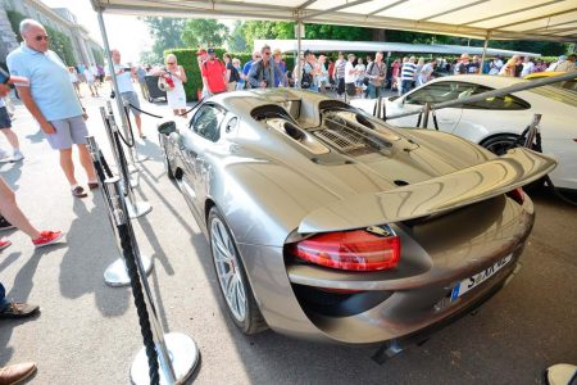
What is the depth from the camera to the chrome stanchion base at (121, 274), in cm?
263.5
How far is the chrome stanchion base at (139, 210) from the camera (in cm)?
372.3
